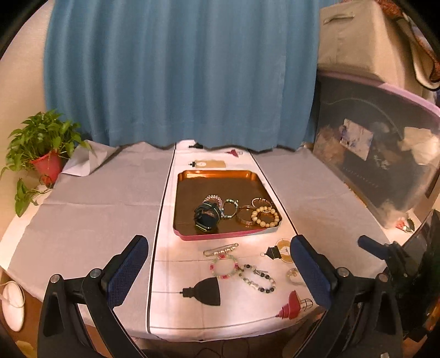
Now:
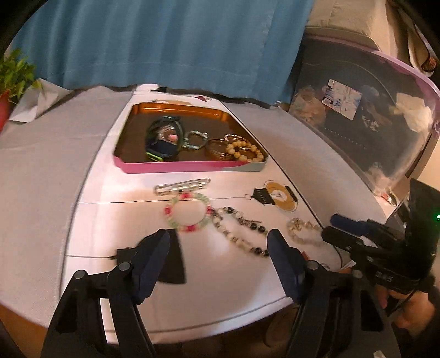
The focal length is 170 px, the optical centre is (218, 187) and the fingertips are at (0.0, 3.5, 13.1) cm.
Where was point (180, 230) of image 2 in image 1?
[219, 278]
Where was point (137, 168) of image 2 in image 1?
[190, 238]
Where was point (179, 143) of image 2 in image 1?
[217, 218]
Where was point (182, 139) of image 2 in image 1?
[220, 214]
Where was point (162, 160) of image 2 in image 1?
[206, 230]
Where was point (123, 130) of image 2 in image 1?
[175, 201]
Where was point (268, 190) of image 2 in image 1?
[278, 247]
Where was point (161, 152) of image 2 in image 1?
[205, 225]
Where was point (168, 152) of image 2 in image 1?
[210, 225]
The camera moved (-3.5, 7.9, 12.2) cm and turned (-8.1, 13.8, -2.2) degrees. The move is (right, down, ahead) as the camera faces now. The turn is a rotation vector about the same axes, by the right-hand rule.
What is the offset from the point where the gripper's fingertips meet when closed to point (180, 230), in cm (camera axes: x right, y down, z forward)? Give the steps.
In image 1: (219, 278)
Lens distortion: too large to triangulate
Depth by eye: about 16.4 cm
Right of the camera: about -3.8 cm
Down from the camera: about 4.3 cm
From the fingertips = (right, down, depth) - fingertips = (-3.8, 4.3, 16.4) - (0.0, 3.5, 13.1) = (-3.8, 0.8, 3.3) cm
Between the fingers? no
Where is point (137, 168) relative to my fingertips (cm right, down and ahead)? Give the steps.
In image 1: (190, 238)
Lens distortion: too large to triangulate
Depth by eye: about 20.1 cm
Right of the camera: about -10.5 cm
Down from the camera: about -2.5 cm
From the fingertips = (right, down, depth) - fingertips = (-10.5, -2.5, 20.1) - (0.0, 3.5, 13.1) = (-10.5, -6.0, 7.0) cm
Between the fingers? no
